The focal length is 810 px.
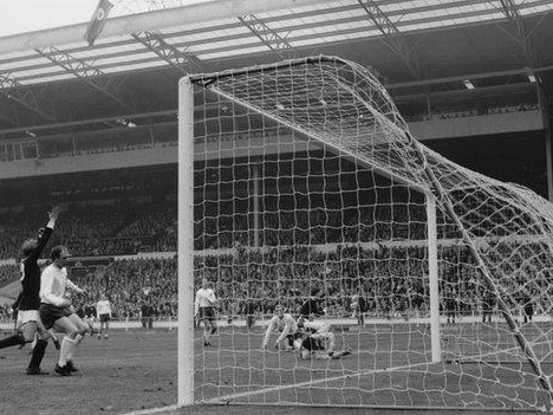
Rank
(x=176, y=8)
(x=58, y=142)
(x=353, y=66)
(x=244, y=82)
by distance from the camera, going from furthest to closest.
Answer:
(x=58, y=142) → (x=176, y=8) → (x=244, y=82) → (x=353, y=66)

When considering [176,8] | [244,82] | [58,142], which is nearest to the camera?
[244,82]

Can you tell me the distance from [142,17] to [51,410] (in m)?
29.9

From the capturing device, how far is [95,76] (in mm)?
42425

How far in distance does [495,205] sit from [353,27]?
80.0ft

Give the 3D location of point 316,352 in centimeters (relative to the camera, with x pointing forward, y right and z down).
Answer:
(1440, 70, 259)

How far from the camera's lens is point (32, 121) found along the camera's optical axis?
51605 millimetres

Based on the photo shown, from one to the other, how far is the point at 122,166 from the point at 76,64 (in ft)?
30.1

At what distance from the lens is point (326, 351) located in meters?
14.0

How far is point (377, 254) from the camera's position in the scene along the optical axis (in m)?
26.6

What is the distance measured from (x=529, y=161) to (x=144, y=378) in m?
37.6

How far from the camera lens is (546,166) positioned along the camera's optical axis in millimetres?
43893

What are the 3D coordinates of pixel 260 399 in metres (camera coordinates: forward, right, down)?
(8.12, -0.16, 1.93)

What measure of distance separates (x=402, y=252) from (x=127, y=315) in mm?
14289

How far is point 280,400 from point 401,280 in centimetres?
1566

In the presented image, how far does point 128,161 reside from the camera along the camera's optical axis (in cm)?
4894

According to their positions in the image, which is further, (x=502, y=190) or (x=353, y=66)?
(x=502, y=190)

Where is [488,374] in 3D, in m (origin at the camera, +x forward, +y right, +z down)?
(10.85, 2.83, 2.23)

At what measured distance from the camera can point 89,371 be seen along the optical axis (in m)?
11.9

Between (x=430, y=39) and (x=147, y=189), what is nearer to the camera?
(x=430, y=39)

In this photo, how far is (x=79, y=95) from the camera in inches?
1840

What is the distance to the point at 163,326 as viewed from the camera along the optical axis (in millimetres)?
35991

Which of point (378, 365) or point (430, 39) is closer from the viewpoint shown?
point (378, 365)
